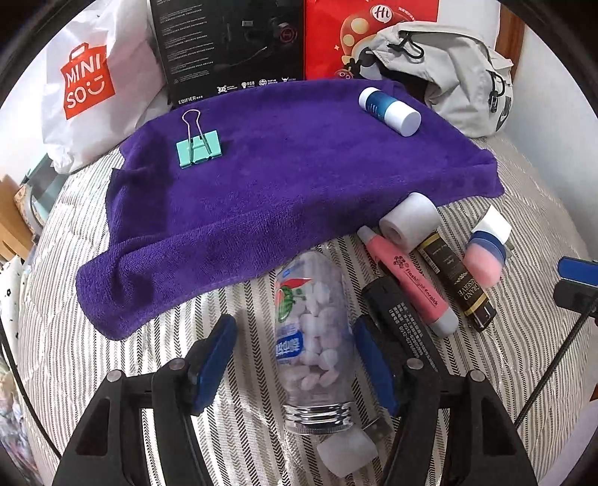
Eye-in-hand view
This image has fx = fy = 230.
Q1. Say the depth of the black stick at (404,317).
A1. The depth is 111mm.

Q2. What is the depth value of the teal binder clip at (197,149)?
A2. I'd say 182mm.

Q3. what is distance of the purple towel at (280,187) to the camera
A3. Depth: 167mm.

Q4. I want to know how far the purple towel at (280,187) is from the pink highlighter at (408,276).
A4. Just about 110mm.

Q5. Estimate the real-world distance between the dark tube at (456,280) and the white roll at (409,220).
A5. Best guess: 52mm.

Q6. how much further back is the blue-white bottle at (388,112) compared to the pink highlighter at (408,276)
A6. Just about 77mm.

